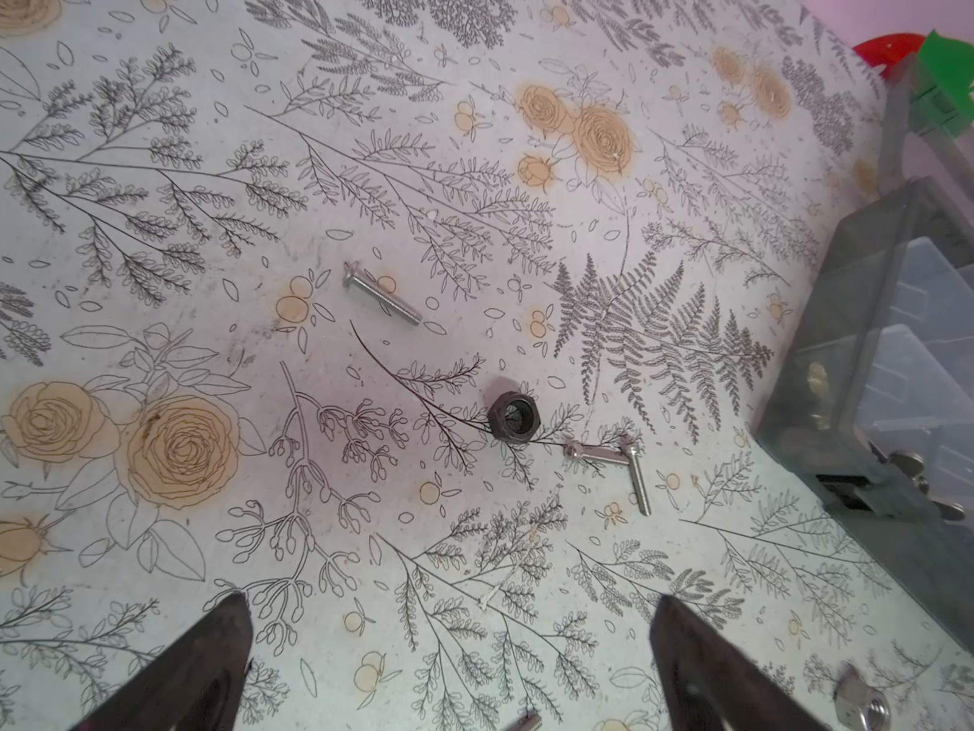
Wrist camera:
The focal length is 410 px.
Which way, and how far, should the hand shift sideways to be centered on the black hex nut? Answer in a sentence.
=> It comes to 2.6 centimetres right.
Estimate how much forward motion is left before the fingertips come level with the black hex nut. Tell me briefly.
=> 10.5 centimetres more.
